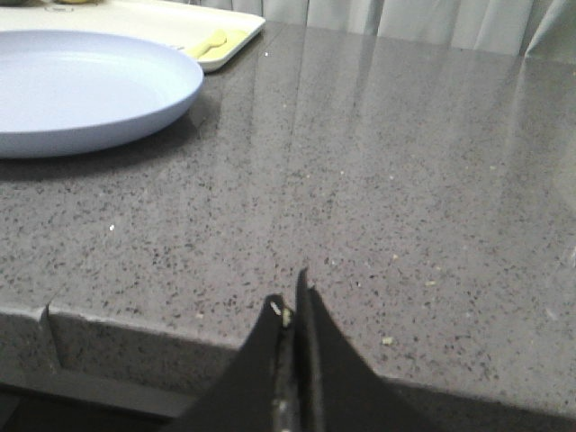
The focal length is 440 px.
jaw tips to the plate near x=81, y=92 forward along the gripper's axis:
28.5cm
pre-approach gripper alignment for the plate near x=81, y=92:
17.6cm left, 2.9cm up
